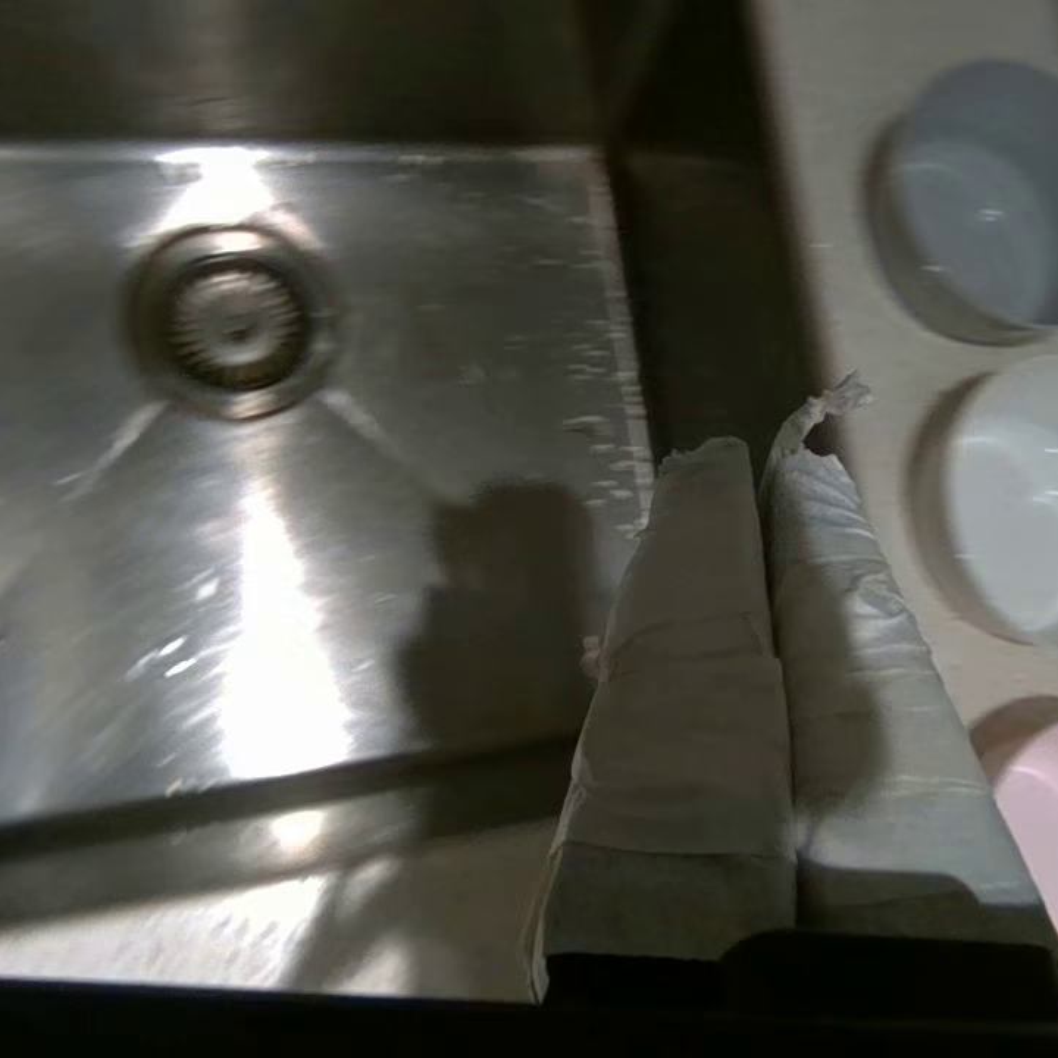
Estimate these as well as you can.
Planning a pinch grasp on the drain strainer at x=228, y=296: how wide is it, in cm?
11 cm.
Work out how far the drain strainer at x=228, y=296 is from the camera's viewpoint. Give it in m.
0.56 m.
